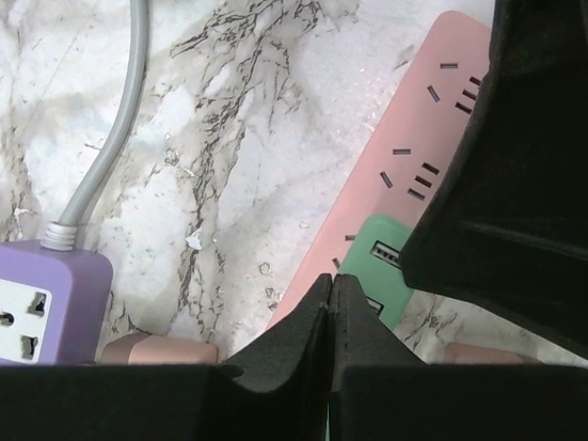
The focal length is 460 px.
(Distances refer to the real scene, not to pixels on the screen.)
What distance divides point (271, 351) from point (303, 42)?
7.15 inches

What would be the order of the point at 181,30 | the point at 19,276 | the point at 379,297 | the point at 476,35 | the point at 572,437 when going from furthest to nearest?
1. the point at 181,30
2. the point at 19,276
3. the point at 476,35
4. the point at 379,297
5. the point at 572,437

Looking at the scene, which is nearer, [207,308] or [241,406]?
[241,406]

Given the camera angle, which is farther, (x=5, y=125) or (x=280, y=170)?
(x=5, y=125)

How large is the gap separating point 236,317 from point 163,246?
51 millimetres

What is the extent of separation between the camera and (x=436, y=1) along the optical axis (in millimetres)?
218

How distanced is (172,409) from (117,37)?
249mm

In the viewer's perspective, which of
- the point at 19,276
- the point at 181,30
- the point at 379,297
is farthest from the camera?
the point at 181,30

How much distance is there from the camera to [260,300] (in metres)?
0.231

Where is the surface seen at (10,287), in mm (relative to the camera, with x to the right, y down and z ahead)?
(-122, 30, 219)

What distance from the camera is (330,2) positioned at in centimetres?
22.7

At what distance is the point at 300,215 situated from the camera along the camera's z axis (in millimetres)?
228

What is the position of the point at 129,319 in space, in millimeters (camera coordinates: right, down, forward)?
(-81, 50, 242)

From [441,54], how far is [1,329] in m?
0.225

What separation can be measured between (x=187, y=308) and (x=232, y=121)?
95 mm

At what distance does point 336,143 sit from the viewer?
8.88 inches

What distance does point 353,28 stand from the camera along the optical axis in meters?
0.225

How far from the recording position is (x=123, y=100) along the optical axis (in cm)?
23.8

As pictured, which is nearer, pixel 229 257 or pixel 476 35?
pixel 476 35

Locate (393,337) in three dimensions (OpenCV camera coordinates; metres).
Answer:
(0.020, 0.023, 0.090)

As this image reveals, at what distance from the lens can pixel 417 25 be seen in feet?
0.720

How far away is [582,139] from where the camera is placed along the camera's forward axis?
78mm
